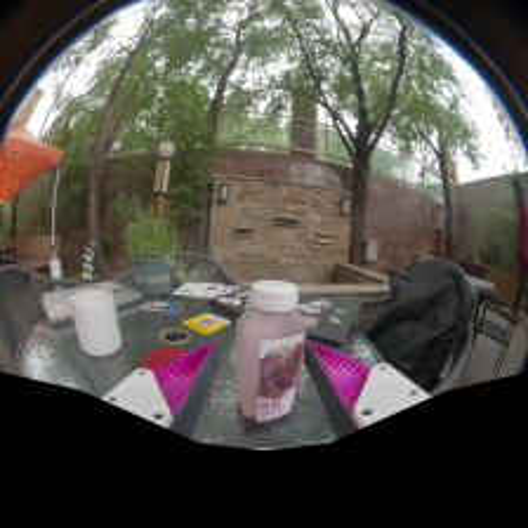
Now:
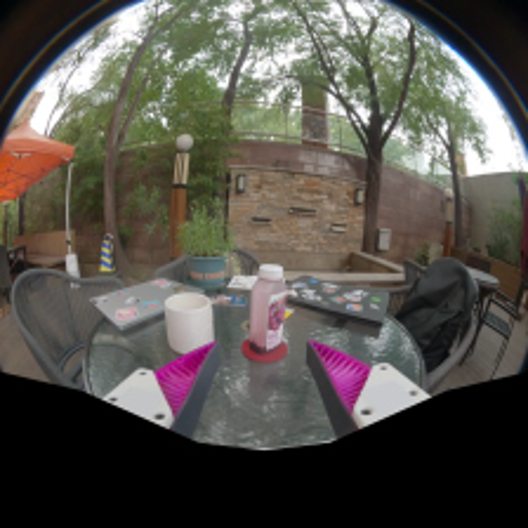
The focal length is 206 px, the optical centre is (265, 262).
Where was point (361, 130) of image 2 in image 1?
[348, 139]
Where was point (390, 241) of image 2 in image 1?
[378, 252]
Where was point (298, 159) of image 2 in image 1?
[282, 168]
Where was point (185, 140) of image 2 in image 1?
[167, 147]
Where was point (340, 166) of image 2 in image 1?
[326, 175]
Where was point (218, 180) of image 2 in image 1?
[199, 189]
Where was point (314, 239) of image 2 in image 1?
[298, 250]
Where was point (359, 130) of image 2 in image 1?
[346, 139]
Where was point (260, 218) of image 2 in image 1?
[242, 229]
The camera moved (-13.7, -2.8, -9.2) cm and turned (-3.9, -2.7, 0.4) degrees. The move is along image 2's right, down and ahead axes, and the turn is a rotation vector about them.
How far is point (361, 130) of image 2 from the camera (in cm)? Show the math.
In image 1: (348, 139)
Lens distortion: too large to triangulate
Depth by eye ≈ 293.3 cm
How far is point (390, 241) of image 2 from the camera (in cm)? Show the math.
In image 1: (378, 252)
Lens distortion: too large to triangulate
Depth by eye ≈ 372.3 cm
